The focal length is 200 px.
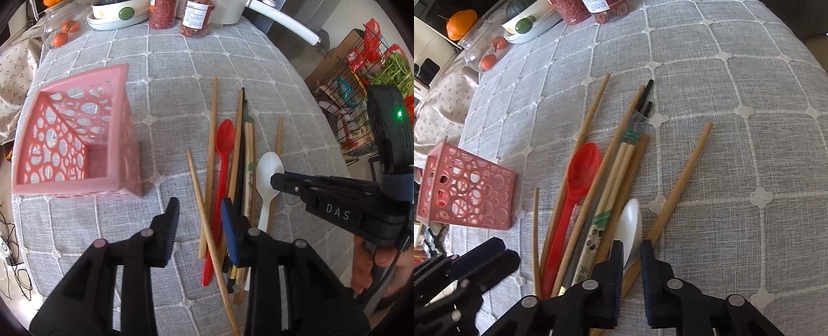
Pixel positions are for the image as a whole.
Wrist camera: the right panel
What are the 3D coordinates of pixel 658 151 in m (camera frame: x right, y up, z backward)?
(0.028, 0.013, -0.149)

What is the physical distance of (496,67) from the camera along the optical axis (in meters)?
0.350

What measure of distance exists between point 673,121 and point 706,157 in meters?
0.040

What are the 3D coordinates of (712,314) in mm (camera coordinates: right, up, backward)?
(33, -52, -52)

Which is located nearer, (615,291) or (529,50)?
(615,291)

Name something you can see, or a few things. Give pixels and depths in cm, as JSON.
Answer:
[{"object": "red spoon", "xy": [577, 181], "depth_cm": 16.2}, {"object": "pink basket", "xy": [466, 191], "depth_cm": 14.2}, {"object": "gray worktop", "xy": [761, 149], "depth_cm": 11.9}, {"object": "white spoon", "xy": [632, 223], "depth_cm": 12.2}, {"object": "long wooden chopstick", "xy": [681, 184], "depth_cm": 13.2}]

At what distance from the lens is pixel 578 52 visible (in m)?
0.236

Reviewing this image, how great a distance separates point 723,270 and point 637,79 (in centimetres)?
17.8

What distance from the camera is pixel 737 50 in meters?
0.151

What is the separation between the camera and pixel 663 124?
0.155 meters

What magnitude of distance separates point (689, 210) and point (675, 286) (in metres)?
0.066

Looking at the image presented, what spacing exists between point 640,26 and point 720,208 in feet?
0.771

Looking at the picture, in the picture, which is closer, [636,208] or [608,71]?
[636,208]

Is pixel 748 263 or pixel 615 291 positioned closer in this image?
pixel 615 291

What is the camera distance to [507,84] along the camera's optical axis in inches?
11.30

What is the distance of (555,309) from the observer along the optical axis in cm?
6.0

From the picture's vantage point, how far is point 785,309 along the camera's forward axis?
0.239ft

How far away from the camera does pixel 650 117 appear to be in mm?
161
